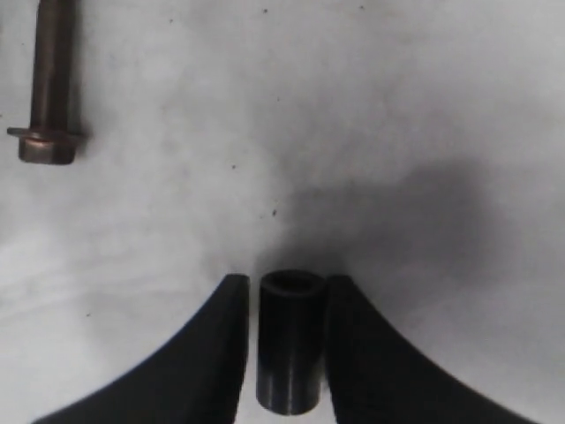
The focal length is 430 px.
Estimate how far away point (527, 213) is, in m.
0.10
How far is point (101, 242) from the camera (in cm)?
13.6
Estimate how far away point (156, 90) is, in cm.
12.1
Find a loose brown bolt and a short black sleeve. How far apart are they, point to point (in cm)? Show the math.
Loose brown bolt: at (52, 84), depth ≈ 11.9 cm
Short black sleeve: at (290, 345), depth ≈ 10.3 cm
Offset in the image plane ≈ 9.2 cm
Depth offset = 11.9 - 10.3 = 1.6 cm
Distance = sqrt(offset in the image plane^2 + depth offset^2) = sqrt(9.2^2 + 1.6^2) = 9.3 cm
